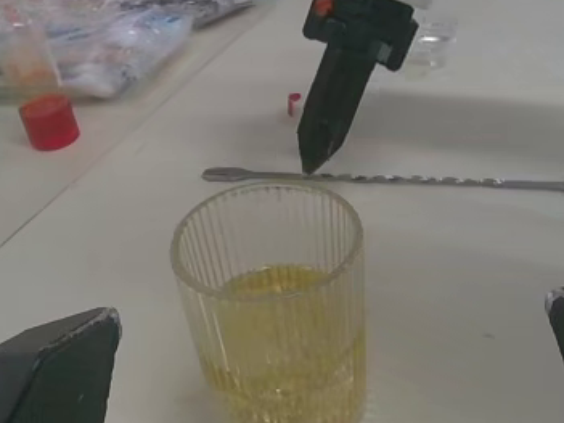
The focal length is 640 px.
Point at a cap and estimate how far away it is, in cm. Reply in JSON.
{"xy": [49, 121], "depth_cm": 44.8}
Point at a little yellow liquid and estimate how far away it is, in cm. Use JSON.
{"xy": [288, 383], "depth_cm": 22.5}
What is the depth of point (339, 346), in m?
0.225
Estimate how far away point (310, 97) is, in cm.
36.2
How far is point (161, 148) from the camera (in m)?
0.447
